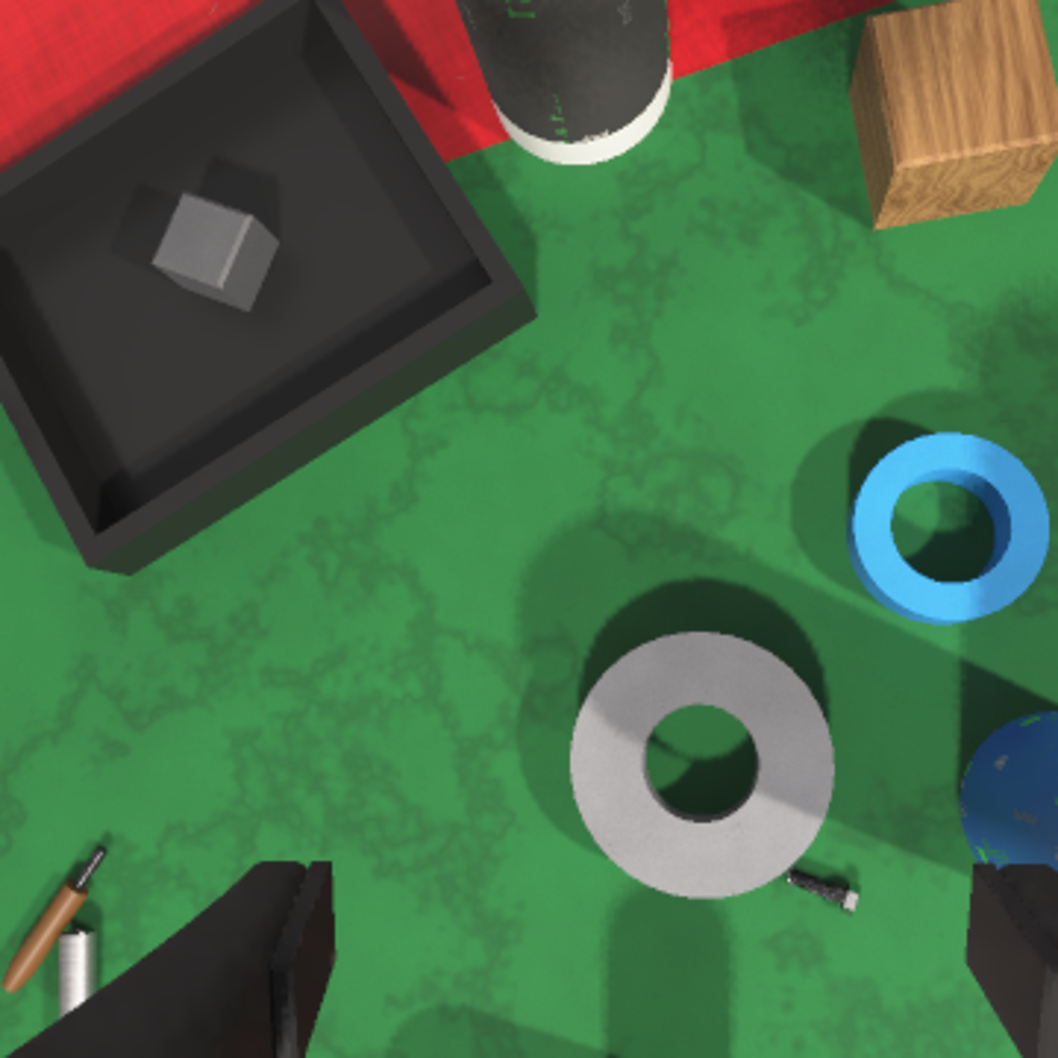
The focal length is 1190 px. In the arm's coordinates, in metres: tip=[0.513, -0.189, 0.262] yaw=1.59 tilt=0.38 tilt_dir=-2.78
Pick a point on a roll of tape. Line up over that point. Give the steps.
Roll of tape: at (703, 841)
Where the gripper would land: (692, 771)
Error right in the picture ~ 0.003 m
Error up in the picture ~ -0.017 m
Picture right, in the arm's axes = (cos(yaw), sin(yaw)) = (cos(1.59), sin(1.59)) = (-0.019, 1.000)
Picture up, in the arm's axes = (-sin(yaw), cos(yaw)) = (-1.000, -0.019)
Move = error right * picture right + error up * picture up = 0.003 * (-0.019, 1.000) + (-0.017) * (-1.000, -0.019) = (0.017, 0.003) m
Goal = tip + move = (0.513, -0.189) + (0.017, 0.003) = (0.530, -0.186) m
Distance to move = sqrt(0.017**2 + 0.003**2) = 0.017 m
Already lined up (within 0.02 m)? 0.017 < 0.02, so yes
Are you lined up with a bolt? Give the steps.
Bolt: at (827, 889)
Where the gripper would land: (692, 771)
Error right in the picture ~ 0.036 m
Error up in the picture ~ -0.032 m
Picture right, in the arm's axes = (cos(yaw), sin(yaw)) = (cos(1.59), sin(1.59)) = (-0.019, 1.000)
Picture up, in the arm's axes = (-sin(yaw), cos(yaw)) = (-1.000, -0.019)
Move = error right * picture right + error up * picture up = 0.036 * (-0.019, 1.000) + (-0.032) * (-1.000, -0.019) = (0.031, 0.037) m
Goal = tip + move = (0.513, -0.189) + (0.031, 0.037) = (0.544, -0.152) m
Distance to move = sqrt(0.031**2 + 0.037**2) = 0.048 m
Lined up (within 0.02 m)? 0.048 >= 0.02, so no
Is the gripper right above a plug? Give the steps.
Plug: at (51, 927)
Where the gripper would land: (692, 771)
Error right in the picture ~ -0.191 m
Error up in the picture ~ -0.046 m
Picture right, in the arm's axes = (cos(yaw), sin(yaw)) = (cos(1.59), sin(1.59)) = (-0.019, 1.000)
Picture up, in the arm's axes = (-sin(yaw), cos(yaw)) = (-1.000, -0.019)
Move = error right * picture right + error up * picture up = -0.191 * (-0.019, 1.000) + (-0.046) * (-1.000, -0.019) = (0.050, -0.190) m
Goal = tip + move = (0.513, -0.189) + (0.050, -0.190) = (0.563, -0.379) m
Distance to move = sqrt(0.050**2 + (-0.190)**2) = 0.196 m
Lined up (within 0.02 m)? 0.196 >= 0.02, so no
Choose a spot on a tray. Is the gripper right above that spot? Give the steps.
Tray: at (186, 360)
Where the gripper would land: (692, 771)
Error right in the picture ~ -0.159 m
Error up in the picture ~ 0.128 m
Picture right, in the arm's axes = (cos(yaw), sin(yaw)) = (cos(1.59), sin(1.59)) = (-0.019, 1.000)
Picture up, in the arm's axes = (-sin(yaw), cos(yaw)) = (-1.000, -0.019)
Move = error right * picture right + error up * picture up = -0.159 * (-0.019, 1.000) + 0.128 * (-1.000, -0.019) = (-0.125, -0.161) m
Goal = tip + move = (0.513, -0.189) + (-0.125, -0.161) = (0.388, -0.350) m
Distance to move = sqrt((-0.125)**2 + (-0.161)**2) = 0.204 m
Lined up (within 0.02 m)? 0.204 >= 0.02, so no
